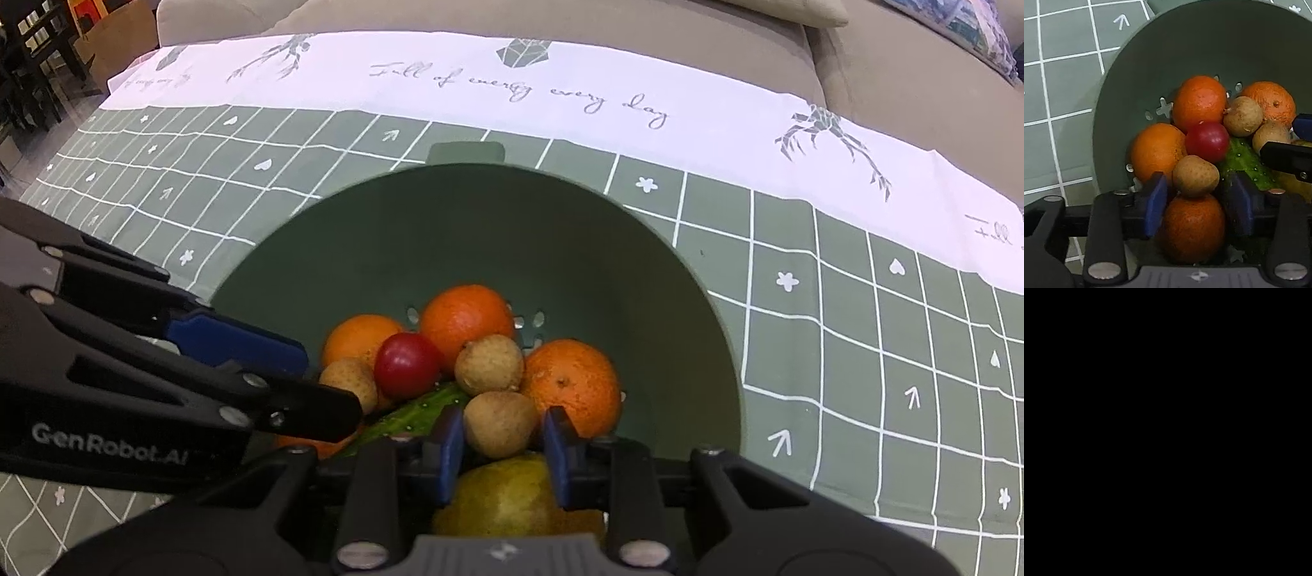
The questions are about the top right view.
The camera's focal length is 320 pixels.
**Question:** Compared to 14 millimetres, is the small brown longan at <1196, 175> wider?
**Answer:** yes

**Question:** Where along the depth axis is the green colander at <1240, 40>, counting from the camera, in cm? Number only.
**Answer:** 22.7

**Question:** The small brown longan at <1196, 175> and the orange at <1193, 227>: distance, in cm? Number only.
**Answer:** 3.0

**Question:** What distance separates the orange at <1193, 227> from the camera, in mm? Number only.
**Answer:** 168

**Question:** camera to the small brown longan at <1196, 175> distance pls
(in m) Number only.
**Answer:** 0.174

